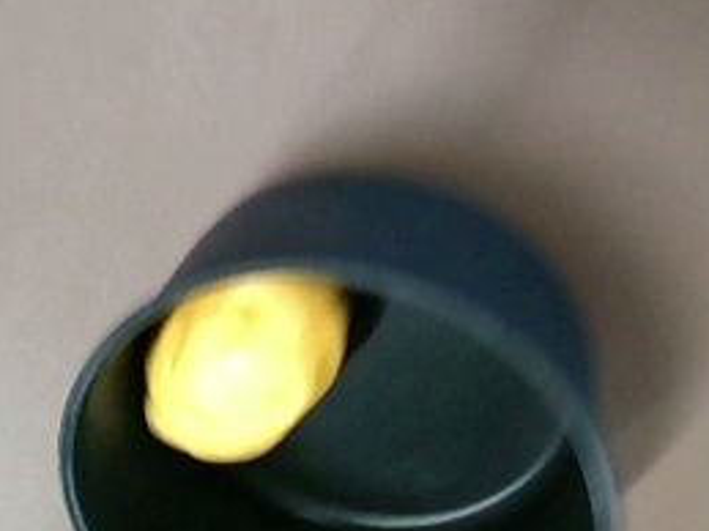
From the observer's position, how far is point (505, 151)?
0.347 m

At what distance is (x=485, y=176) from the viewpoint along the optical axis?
0.353 metres

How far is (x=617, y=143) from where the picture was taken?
1.108ft

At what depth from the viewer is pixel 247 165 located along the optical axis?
369mm

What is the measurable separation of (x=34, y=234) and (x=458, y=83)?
0.171 meters

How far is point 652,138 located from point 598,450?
0.104 m

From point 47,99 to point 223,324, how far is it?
11.0 centimetres

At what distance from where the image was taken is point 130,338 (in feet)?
1.001

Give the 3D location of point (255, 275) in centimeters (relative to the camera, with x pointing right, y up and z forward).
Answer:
(-2.6, -0.2, 28.8)

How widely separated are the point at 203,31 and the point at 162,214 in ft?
0.234

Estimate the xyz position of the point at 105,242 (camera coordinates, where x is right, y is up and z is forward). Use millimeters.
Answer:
(-92, 9, 396)

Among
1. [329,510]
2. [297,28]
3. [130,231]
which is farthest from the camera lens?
[329,510]

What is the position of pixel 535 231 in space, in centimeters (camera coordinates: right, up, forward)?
(6.1, 1.2, 35.8)

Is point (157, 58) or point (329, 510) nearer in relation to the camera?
point (157, 58)

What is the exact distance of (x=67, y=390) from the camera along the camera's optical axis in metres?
0.431

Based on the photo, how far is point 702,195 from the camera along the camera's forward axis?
0.340 metres

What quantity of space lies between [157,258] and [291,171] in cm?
6.5

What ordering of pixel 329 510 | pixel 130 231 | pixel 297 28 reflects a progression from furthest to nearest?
pixel 329 510
pixel 130 231
pixel 297 28

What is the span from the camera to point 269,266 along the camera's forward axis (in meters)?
0.288

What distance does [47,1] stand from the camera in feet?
1.168

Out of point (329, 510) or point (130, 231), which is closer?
point (130, 231)

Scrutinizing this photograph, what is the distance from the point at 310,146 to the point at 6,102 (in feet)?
0.364

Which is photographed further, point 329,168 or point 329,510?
point 329,510
